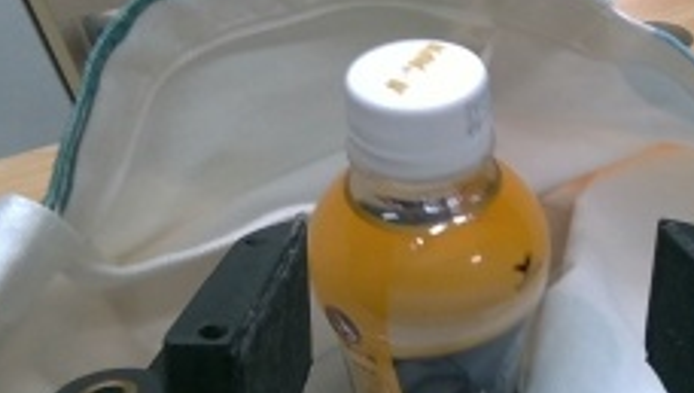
| the point at (564, 214) z-depth | 27 centimeters. |
| the point at (327, 62) depth | 21 centimeters. |
| camera range to the point at (272, 211) | 24 centimeters. |
| real distance the point at (640, 16) to the point at (564, 214) | 31 centimeters. |
| depth reading for the point at (640, 16) | 50 centimeters. |
